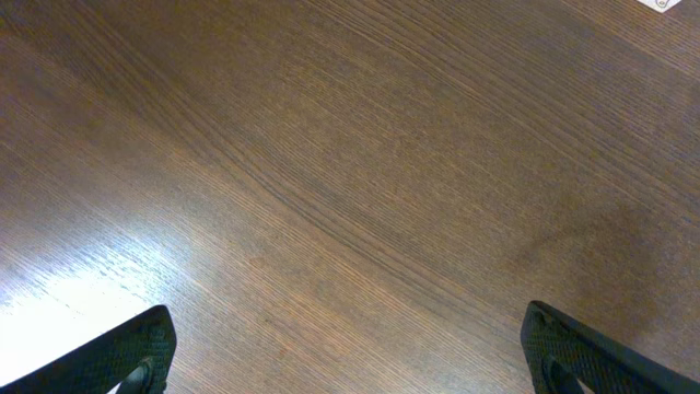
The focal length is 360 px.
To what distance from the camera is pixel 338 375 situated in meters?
0.31

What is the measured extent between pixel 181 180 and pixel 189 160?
0.066 ft

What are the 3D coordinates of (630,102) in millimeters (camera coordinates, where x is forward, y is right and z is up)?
(287, 229, 78)

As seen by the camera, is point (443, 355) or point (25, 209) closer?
point (443, 355)

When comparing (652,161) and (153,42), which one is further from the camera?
(153,42)

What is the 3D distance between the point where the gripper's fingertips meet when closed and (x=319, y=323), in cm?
23.5

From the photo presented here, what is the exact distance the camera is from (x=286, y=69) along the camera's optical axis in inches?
12.62

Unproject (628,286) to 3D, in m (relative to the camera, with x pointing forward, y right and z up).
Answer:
(0.287, 0.226, -0.072)

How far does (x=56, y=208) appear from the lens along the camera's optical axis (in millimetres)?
345

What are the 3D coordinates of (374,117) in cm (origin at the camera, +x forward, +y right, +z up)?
(31.1, 2.1, 7.0)

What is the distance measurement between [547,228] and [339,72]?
0.22 m

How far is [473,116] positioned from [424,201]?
83mm

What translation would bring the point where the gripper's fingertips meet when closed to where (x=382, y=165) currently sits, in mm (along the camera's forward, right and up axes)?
(215, 28, 61)

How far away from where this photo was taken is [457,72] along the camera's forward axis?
30.3 centimetres

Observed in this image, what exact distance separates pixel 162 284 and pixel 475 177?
0.988 feet

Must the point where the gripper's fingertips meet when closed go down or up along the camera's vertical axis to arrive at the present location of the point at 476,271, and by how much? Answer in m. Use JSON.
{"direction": "down", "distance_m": 0.029}

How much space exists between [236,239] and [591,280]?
0.30 metres

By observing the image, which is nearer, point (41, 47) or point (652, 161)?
point (652, 161)

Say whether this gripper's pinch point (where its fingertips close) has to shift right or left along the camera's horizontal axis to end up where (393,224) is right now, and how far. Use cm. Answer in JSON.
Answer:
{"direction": "right", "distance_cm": 3.8}

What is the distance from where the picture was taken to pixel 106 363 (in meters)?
0.07

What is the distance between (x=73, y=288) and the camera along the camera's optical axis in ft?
1.13

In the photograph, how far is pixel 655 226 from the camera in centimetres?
28.5

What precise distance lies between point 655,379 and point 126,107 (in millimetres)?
403

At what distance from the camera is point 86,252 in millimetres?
342

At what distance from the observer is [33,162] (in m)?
0.35
